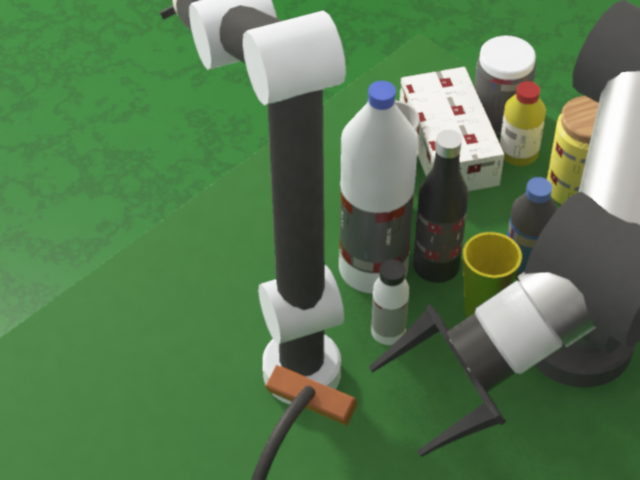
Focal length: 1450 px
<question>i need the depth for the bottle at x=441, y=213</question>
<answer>173 cm</answer>
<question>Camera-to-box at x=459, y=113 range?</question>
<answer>194 cm</answer>
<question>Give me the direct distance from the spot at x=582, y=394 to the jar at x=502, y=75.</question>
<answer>45 cm</answer>
